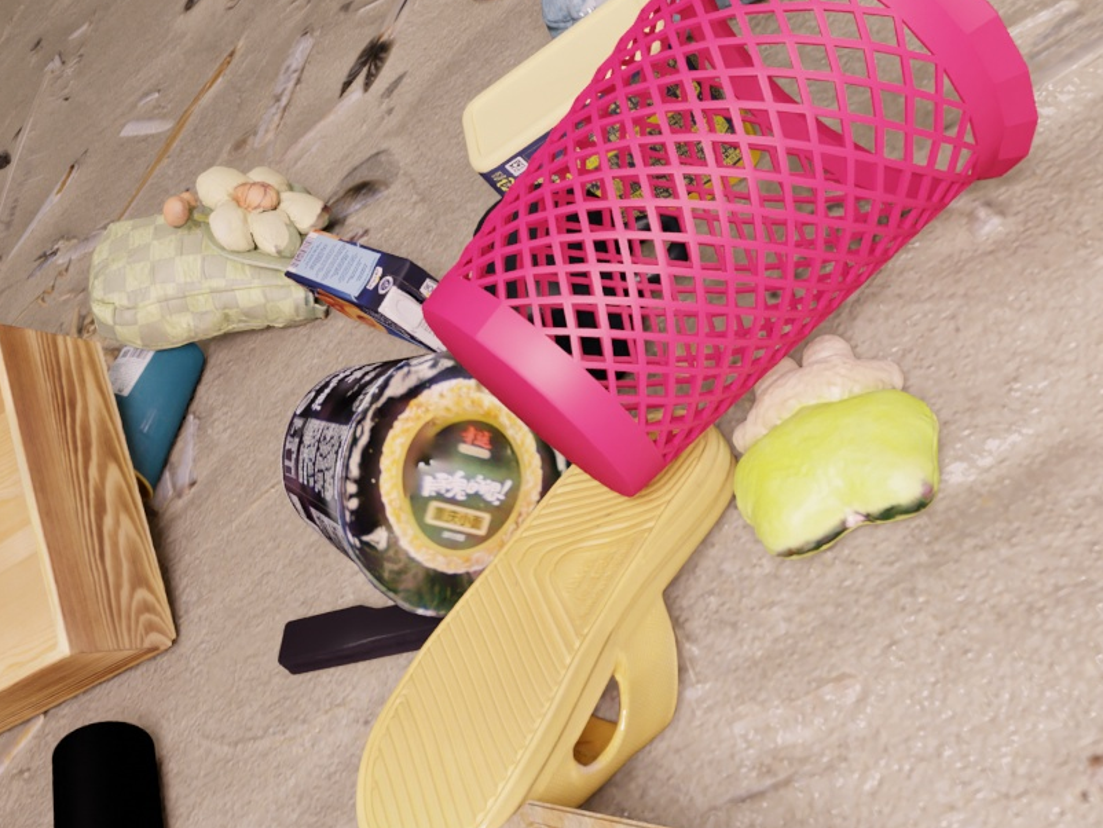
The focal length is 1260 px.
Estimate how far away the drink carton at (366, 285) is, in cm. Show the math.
Edge pixels: (286, 274), (445, 347)
Physical size ≈ 11.5 cm
Size in the image = √((445 − 286)² + (347 − 274)²) = 175 px
Distance = focal length × physical size / size in the image = 1260 × 11.5 / 175 = 82.8 cm
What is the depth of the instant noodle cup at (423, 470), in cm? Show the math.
Edge pixels: (313, 387), (496, 556)
Physical size ≈ 13.3 cm
Size in the image = √((496 − 313)² + (556 − 387)²) = 249 px
Distance = focal length × physical size / size in the image = 1260 × 13.3 / 249 = 67.3 cm
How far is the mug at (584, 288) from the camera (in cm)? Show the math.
Edge pixels: (474, 231), (680, 231)
Physical size ≈ 11.2 cm
Size in the image = 680 − 474 = 206 px
Distance = focal length × physical size / size in the image = 1260 × 11.2 / 206 = 68.5 cm
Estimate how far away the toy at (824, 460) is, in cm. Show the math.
Edge pixels: (821, 335), (821, 551)
Physical size ≈ 9.5 cm
Size in the image = 551 − 335 = 216 px
Distance = focal length × physical size / size in the image = 1260 × 9.5 / 216 = 55.4 cm
